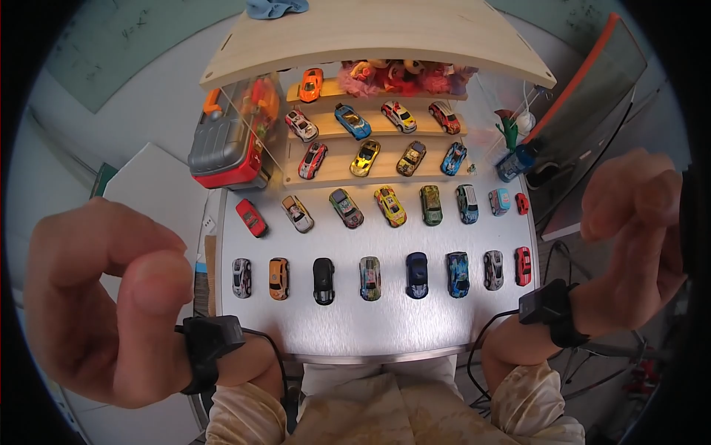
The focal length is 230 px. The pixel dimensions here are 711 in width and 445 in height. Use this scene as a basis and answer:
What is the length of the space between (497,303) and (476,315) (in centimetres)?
4.5

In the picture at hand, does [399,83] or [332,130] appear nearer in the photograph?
[399,83]

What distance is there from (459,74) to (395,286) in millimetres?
338

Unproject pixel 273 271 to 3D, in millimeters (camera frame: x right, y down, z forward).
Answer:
(-119, 75, 322)

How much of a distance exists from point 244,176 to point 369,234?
0.678ft

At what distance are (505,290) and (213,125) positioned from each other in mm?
540

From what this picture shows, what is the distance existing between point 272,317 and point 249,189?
22.9cm

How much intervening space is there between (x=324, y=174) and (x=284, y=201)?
0.257 ft

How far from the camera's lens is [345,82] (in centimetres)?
28.9

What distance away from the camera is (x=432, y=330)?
31.0 centimetres

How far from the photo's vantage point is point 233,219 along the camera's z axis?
1.223ft

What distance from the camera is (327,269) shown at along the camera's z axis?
32.6 centimetres

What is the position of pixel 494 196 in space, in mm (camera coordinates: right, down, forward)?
(244, -42, 335)

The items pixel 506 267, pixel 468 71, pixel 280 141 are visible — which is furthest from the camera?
pixel 280 141

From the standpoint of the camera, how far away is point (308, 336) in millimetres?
318

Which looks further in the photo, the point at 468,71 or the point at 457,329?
the point at 457,329

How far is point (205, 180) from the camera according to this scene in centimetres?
28.8

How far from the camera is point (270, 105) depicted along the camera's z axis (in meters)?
0.325

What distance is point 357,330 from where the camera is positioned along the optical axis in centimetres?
31.9

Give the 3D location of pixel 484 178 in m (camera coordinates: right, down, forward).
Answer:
(0.242, -0.078, 0.361)

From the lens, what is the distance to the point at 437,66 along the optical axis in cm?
27.2

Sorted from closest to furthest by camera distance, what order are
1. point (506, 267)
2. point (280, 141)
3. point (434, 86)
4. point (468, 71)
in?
point (468, 71) < point (434, 86) < point (506, 267) < point (280, 141)

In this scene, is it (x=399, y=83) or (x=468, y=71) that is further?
(x=399, y=83)
